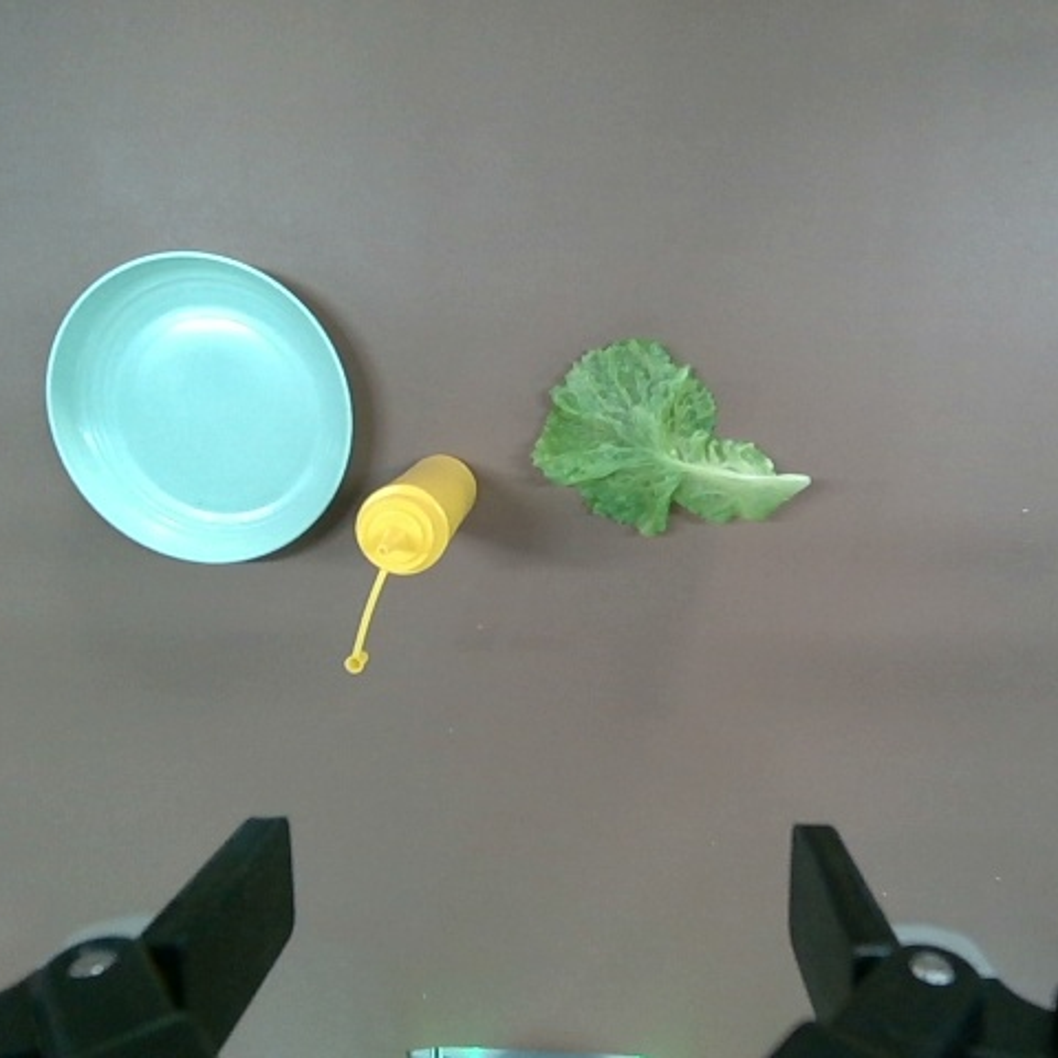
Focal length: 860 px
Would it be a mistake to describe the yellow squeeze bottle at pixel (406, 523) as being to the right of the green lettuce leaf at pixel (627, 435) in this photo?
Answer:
yes
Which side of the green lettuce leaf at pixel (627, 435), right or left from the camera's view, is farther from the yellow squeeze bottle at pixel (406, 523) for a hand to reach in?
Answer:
right
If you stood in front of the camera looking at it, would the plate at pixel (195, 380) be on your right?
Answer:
yes
